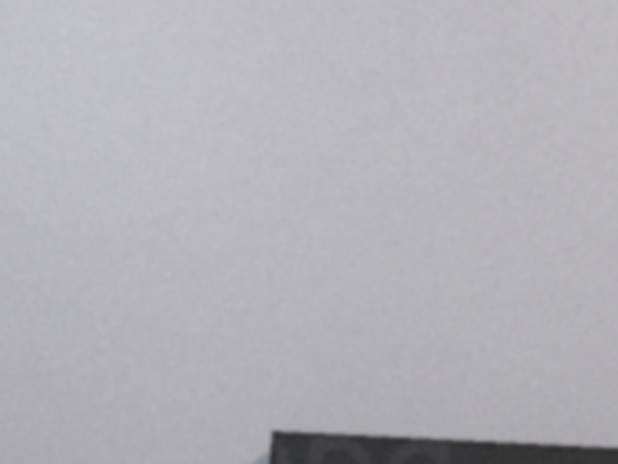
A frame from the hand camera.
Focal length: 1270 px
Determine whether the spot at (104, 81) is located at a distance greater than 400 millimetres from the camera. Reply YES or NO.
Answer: NO
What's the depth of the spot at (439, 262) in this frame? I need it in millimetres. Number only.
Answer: 205
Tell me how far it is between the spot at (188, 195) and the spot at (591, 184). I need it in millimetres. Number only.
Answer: 65
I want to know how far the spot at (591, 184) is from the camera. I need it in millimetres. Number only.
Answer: 205
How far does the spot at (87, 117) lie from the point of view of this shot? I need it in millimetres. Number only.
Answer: 212
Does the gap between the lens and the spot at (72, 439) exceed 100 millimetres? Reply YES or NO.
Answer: YES
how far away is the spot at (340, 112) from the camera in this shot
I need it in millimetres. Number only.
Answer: 210
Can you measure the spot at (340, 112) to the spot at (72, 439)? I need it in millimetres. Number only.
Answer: 66
